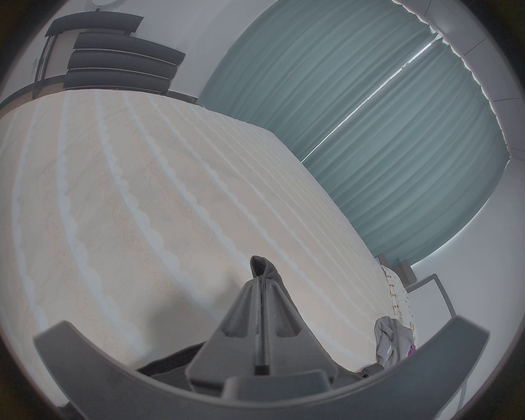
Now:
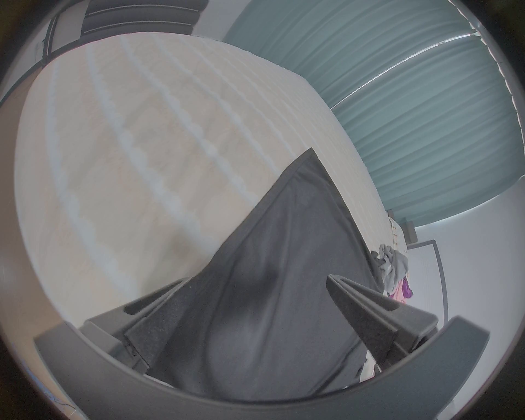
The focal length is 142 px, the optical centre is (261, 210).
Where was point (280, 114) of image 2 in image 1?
[183, 192]
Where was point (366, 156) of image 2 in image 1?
[346, 203]
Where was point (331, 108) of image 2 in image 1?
[303, 161]
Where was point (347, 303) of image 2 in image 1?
on the gripper
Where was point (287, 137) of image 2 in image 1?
[176, 241]
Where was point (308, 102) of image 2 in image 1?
[266, 158]
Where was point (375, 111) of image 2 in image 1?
[349, 155]
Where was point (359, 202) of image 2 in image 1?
[341, 286]
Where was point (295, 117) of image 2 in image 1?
[221, 189]
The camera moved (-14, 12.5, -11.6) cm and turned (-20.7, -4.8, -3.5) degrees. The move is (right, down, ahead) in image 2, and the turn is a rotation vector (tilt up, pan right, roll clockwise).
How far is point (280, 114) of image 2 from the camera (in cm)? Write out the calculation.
Match in image 1: (183, 192)
Lens distortion: too large to triangulate
Estimated depth ~ 29.5 cm
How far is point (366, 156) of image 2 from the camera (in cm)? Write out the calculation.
Match in image 1: (346, 203)
Lens distortion: too large to triangulate
Estimated depth ~ 121.7 cm
